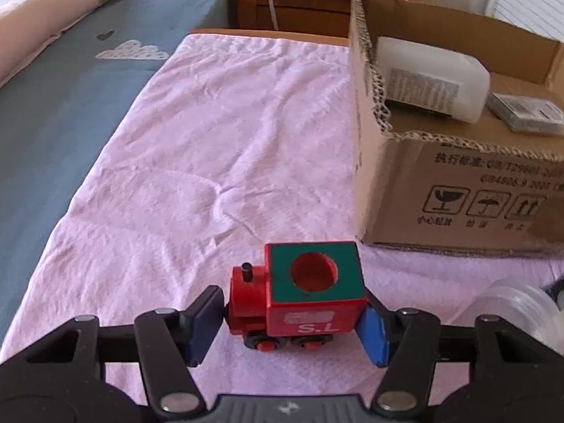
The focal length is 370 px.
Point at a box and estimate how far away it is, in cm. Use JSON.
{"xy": [442, 185], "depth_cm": 15.5}
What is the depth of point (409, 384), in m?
0.065
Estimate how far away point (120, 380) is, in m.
0.140
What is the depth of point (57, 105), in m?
0.412
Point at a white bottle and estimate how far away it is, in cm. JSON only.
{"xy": [437, 80], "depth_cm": 22.4}
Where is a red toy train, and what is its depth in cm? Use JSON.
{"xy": [307, 294], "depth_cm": 11.9}
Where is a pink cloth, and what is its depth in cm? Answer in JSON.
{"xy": [230, 153], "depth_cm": 23.9}
